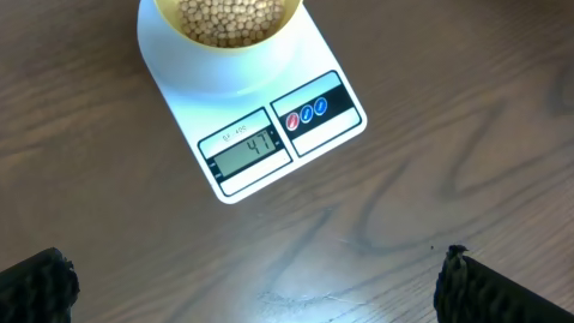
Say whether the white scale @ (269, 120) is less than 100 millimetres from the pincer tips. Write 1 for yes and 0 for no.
0
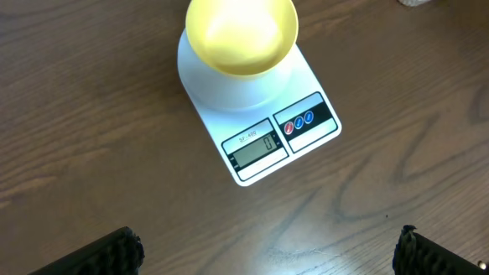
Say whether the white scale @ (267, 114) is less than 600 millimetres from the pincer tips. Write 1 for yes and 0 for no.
1
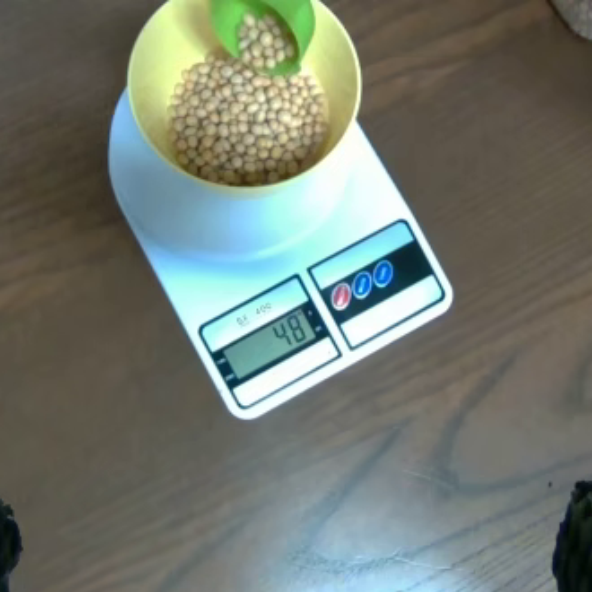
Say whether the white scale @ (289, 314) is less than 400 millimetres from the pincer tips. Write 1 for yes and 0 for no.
1
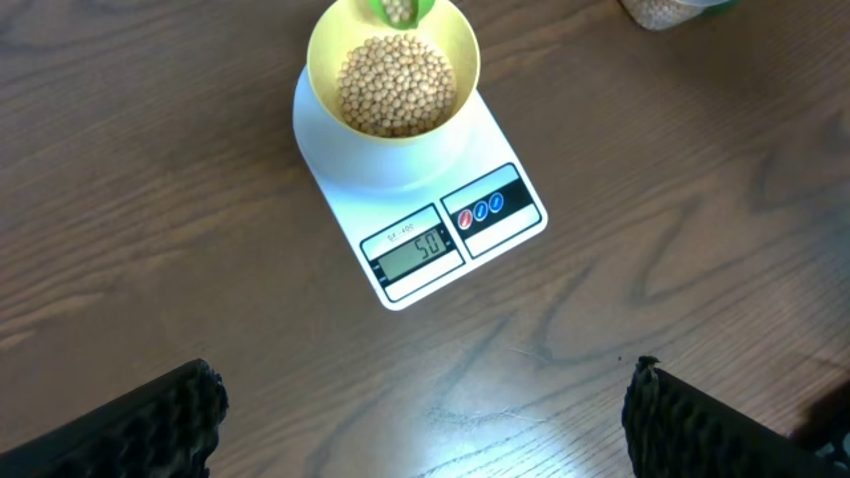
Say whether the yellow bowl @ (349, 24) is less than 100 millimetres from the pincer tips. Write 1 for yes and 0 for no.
0
